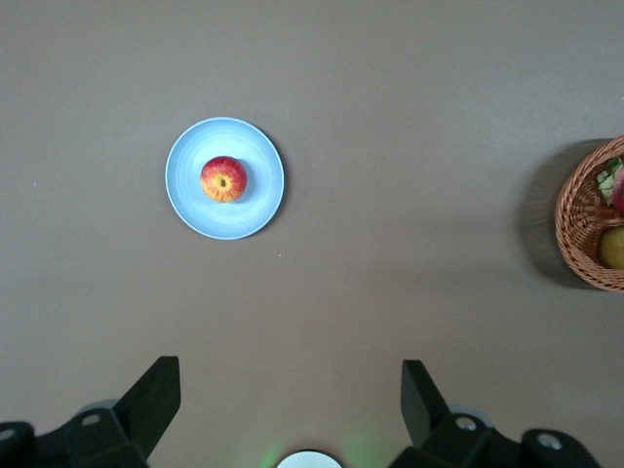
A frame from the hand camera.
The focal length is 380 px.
The 3D distance between the point at (53, 401) and the apple at (223, 179) comes to 0.58 m.
The estimated depth of the point at (160, 371) from the camera is 0.13 m.
The camera sees the point at (69, 370) at a depth of 0.73 m.
